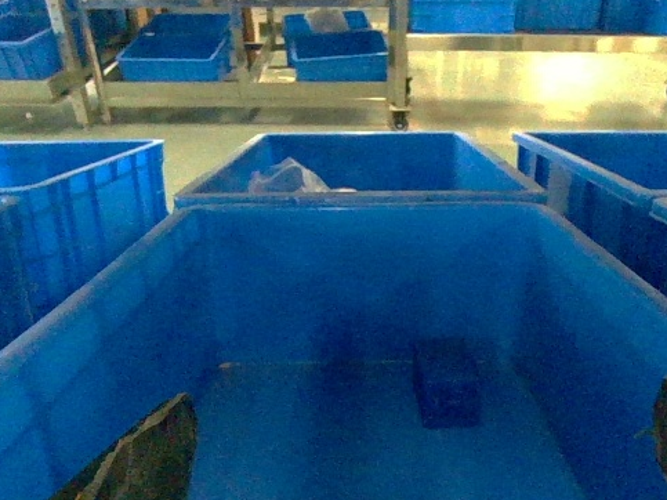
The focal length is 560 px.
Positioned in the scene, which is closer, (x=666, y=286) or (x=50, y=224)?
(x=666, y=286)

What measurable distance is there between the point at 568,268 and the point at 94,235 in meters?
0.578

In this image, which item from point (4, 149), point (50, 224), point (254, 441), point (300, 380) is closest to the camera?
point (254, 441)

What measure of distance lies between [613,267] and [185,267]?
1.046 ft

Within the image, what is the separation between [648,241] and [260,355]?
0.378 meters

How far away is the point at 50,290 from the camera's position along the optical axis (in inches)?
24.70

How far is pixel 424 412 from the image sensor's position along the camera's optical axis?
43.6 centimetres

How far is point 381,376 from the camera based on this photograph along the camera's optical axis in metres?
0.507

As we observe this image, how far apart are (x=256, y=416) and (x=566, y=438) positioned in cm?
24.8

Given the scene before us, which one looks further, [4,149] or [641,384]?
[4,149]

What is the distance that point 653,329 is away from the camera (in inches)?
10.79

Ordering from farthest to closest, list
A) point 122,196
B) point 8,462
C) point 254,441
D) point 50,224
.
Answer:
point 122,196
point 50,224
point 254,441
point 8,462

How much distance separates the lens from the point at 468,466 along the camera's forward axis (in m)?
0.394

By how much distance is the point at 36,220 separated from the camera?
23.75 inches

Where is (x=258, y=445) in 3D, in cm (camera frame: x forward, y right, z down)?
(43.2, -5.8, 15.4)

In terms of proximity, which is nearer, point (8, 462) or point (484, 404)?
point (8, 462)

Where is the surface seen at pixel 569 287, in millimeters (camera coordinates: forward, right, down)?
(388, 170, 27)

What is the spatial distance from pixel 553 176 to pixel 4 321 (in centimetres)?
66.8

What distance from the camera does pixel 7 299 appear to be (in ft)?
1.743

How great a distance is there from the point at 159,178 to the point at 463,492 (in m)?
0.753

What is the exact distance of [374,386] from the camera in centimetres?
49.4

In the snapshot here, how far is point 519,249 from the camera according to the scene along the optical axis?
18.93 inches

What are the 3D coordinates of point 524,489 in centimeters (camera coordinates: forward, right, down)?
(36.7, 13.2, 16.7)
